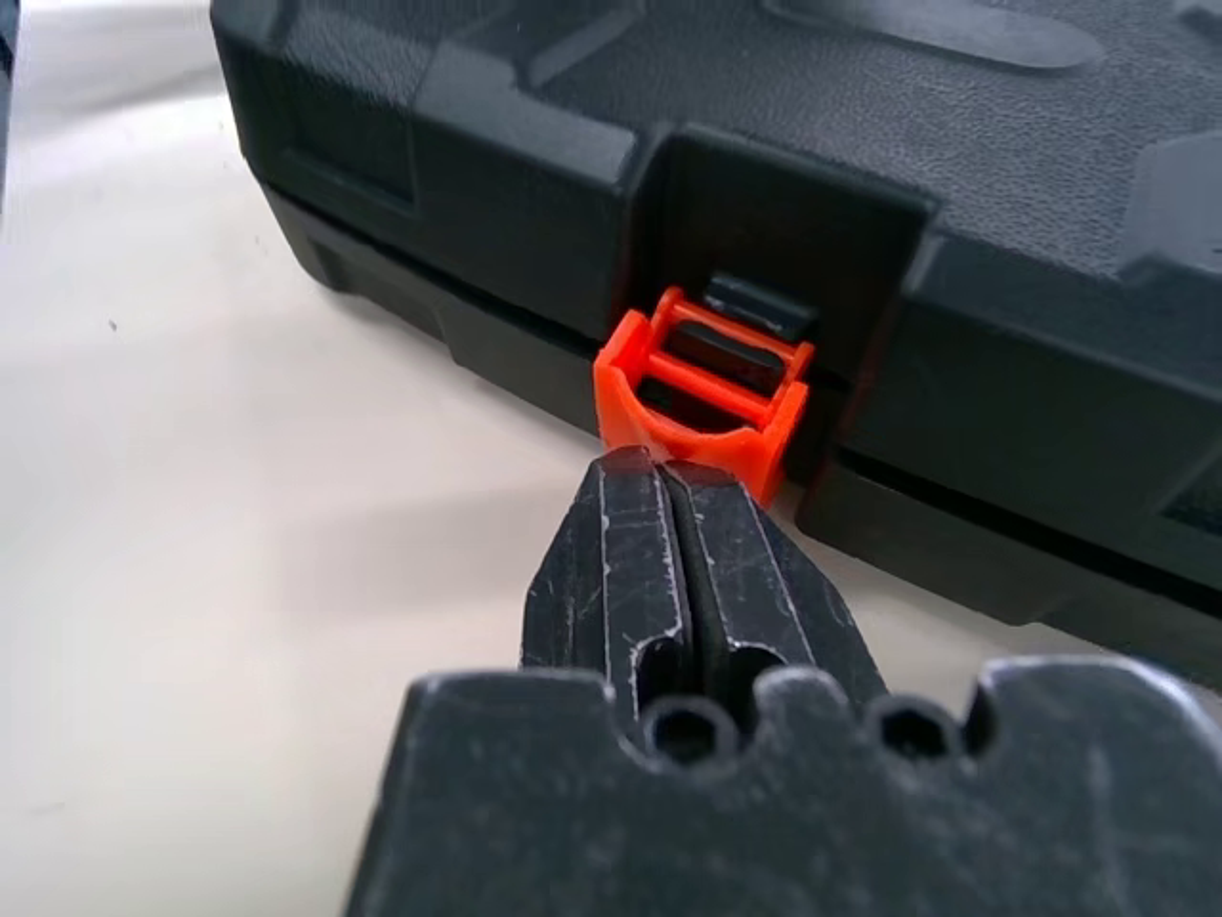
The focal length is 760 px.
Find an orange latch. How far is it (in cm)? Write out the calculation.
Location: (705, 384)
Edges: (598, 352), (797, 424)
Size in the image = √((797 - 598)² + (424 - 352)²) = 212 px
Actual size ≈ 2.8 cm
Depth = focal length · actual size / size in the image = 760 · 2.8 / 212 = 10.0 cm
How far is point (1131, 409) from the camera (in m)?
0.083
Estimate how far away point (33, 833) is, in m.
0.101
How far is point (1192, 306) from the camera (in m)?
0.082
